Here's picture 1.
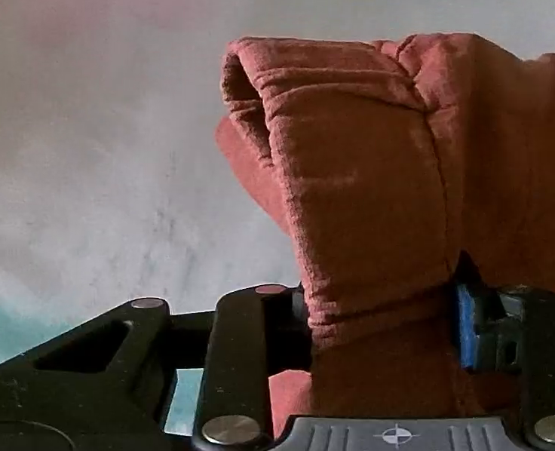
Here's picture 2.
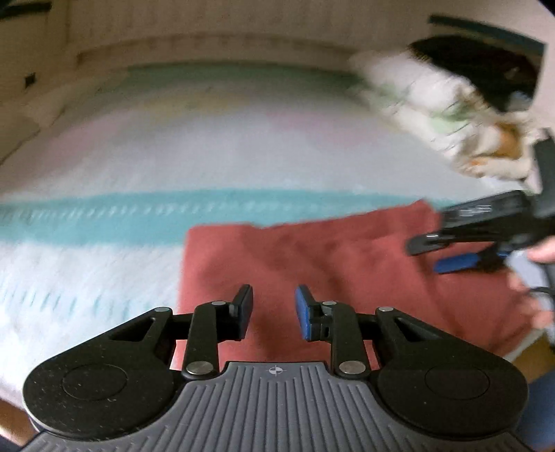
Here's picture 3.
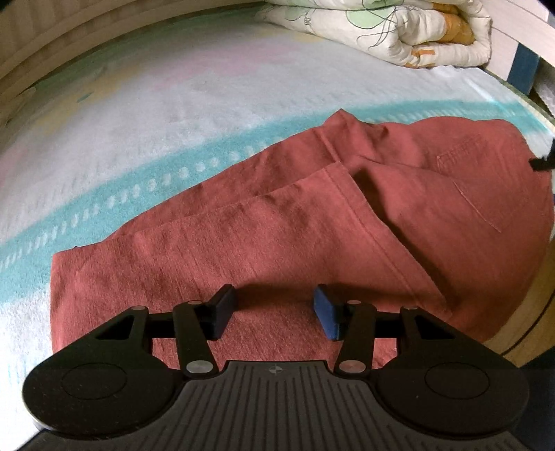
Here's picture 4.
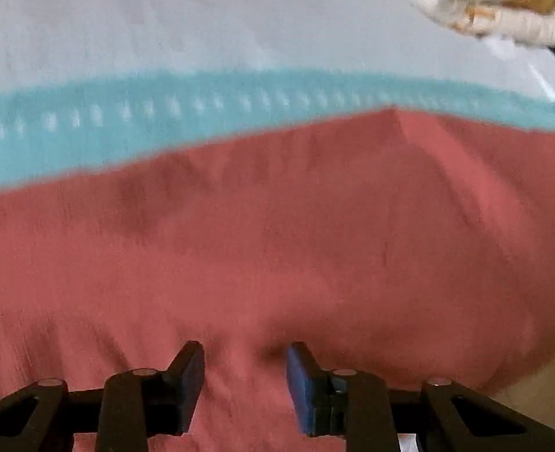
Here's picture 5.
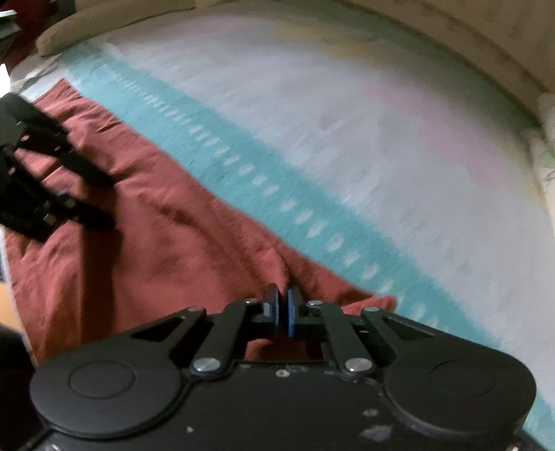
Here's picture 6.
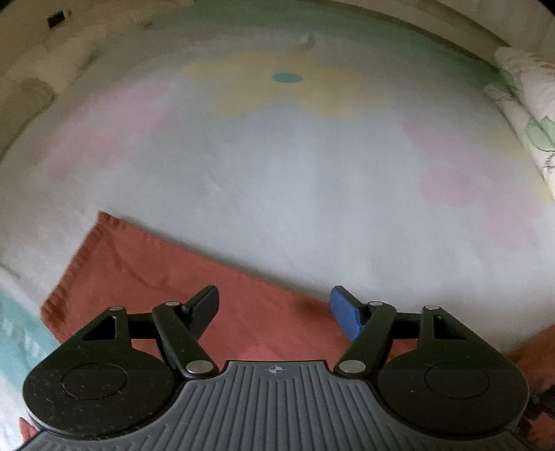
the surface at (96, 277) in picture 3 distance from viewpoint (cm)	16
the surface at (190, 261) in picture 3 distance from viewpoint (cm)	17
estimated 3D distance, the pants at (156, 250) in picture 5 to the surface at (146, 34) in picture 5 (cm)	64
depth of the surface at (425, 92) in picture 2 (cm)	53
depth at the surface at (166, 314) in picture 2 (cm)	9
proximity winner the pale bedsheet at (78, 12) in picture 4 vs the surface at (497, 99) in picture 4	pale bedsheet at (78, 12) in picture 4
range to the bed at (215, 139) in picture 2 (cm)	51
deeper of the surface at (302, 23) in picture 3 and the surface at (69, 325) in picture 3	surface at (302, 23) in picture 3
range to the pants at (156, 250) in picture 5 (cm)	16
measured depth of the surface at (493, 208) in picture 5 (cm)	26
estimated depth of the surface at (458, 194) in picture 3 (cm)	18
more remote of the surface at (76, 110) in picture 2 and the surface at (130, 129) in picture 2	surface at (76, 110) in picture 2
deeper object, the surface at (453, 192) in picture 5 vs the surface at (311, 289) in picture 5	surface at (453, 192) in picture 5
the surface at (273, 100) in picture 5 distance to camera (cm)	30
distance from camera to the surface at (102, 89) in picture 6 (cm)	30
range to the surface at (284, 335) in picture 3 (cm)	14
